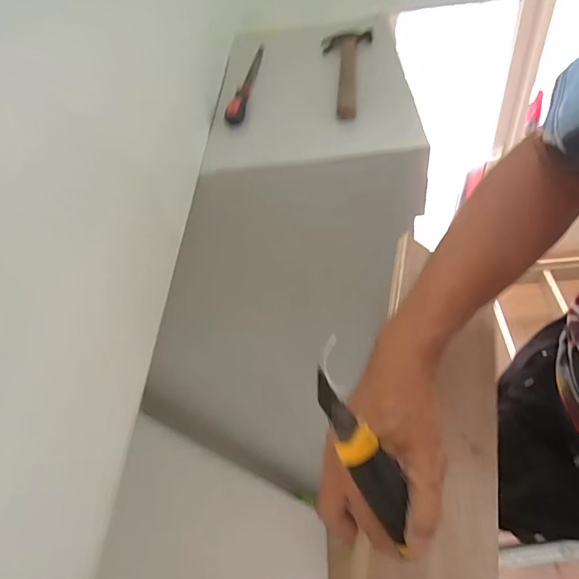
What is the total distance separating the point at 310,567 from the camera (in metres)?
1.635

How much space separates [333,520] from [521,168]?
30.2 cm

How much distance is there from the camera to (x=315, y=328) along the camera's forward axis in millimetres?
1087

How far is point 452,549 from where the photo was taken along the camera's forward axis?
12.38 inches

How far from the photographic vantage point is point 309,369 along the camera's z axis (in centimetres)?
114.7

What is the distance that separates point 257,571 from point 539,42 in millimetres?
2643

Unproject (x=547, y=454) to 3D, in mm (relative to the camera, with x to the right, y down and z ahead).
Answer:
(293, 186, 408)

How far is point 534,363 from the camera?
490mm

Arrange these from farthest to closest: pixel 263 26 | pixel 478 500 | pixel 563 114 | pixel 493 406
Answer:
pixel 263 26
pixel 493 406
pixel 478 500
pixel 563 114

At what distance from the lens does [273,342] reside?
1.103 metres

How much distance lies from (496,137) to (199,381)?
212.4cm

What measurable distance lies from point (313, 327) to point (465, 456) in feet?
2.440

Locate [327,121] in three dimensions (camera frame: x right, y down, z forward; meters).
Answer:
(0.073, -0.281, 0.669)

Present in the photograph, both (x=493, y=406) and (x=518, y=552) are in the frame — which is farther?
(x=518, y=552)

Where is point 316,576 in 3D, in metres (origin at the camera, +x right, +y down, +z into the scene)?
(0.133, 1.171, 1.640)

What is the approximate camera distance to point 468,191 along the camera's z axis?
7.663 ft

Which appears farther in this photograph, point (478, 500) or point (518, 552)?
point (518, 552)

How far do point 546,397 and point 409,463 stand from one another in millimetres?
294

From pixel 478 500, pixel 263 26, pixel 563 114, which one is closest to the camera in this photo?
pixel 563 114

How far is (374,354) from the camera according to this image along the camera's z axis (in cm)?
29.9

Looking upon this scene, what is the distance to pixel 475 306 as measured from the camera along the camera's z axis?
0.970ft

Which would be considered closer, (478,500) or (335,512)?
(335,512)

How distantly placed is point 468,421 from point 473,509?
0.076m
